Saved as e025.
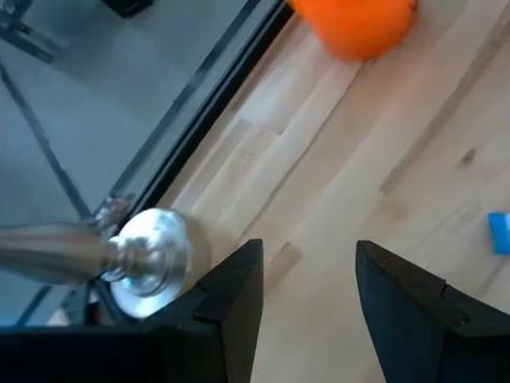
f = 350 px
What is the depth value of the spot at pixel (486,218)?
~273 millimetres
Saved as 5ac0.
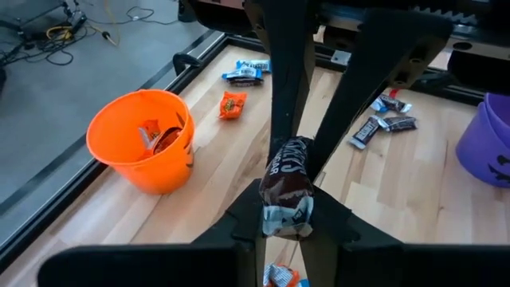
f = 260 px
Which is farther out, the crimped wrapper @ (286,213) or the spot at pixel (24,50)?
the spot at pixel (24,50)
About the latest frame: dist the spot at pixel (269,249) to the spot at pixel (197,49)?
~2163 millimetres
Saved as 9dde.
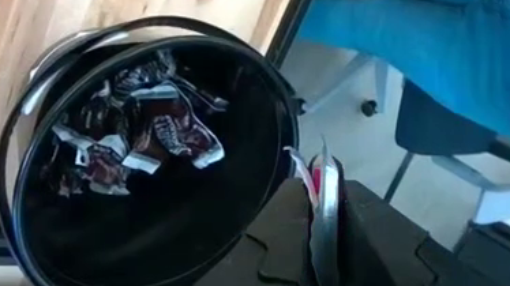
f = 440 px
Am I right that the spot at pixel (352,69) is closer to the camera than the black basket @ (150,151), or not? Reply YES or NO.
NO
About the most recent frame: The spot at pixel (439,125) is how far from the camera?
~1102 millimetres
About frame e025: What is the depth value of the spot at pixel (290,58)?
~420 millimetres
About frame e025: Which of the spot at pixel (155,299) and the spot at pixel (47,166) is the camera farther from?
the spot at pixel (47,166)
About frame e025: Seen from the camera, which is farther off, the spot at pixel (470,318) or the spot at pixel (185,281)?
the spot at pixel (185,281)
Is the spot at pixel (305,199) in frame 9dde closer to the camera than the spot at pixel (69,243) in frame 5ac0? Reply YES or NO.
YES
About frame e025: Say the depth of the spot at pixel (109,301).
~444 millimetres
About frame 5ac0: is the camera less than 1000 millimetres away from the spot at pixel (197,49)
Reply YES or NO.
NO
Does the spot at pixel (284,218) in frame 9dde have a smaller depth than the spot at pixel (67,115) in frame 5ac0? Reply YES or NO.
YES
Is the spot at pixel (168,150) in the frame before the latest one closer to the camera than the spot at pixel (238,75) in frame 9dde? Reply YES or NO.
NO
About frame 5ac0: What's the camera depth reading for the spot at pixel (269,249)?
~368 millimetres
